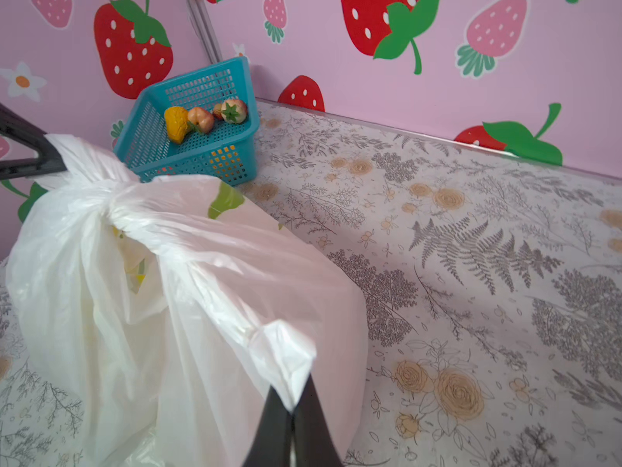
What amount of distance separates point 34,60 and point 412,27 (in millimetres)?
689

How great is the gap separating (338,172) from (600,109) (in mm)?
343

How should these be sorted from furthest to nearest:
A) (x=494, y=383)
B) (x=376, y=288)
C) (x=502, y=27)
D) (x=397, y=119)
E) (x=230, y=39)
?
1. (x=230, y=39)
2. (x=397, y=119)
3. (x=502, y=27)
4. (x=376, y=288)
5. (x=494, y=383)

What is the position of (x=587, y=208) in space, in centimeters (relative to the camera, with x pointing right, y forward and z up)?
(34.4, 35.1, 2.9)

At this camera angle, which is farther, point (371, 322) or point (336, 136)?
point (336, 136)

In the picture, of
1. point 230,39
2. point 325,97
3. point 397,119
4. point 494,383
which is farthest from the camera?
point 230,39

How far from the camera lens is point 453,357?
0.273 metres

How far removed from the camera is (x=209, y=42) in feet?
2.244

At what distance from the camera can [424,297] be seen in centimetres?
31.3

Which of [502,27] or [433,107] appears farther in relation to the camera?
[433,107]

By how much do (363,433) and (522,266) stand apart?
9.75 inches

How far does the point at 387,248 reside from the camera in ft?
1.177

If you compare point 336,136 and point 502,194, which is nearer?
point 502,194

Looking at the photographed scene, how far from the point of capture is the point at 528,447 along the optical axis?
0.229m

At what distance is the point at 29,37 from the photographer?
440mm

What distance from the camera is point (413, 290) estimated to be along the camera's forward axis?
320 millimetres

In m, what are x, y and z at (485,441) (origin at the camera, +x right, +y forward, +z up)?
(0.146, 0.234, -0.163)

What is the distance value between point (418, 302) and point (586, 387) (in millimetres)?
142

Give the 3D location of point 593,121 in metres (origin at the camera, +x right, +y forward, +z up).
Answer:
(0.372, 0.369, 0.139)

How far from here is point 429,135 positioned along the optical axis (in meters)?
0.513

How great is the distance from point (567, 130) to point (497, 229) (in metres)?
0.182

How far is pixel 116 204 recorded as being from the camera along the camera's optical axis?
152mm

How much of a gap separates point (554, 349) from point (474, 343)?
0.067m
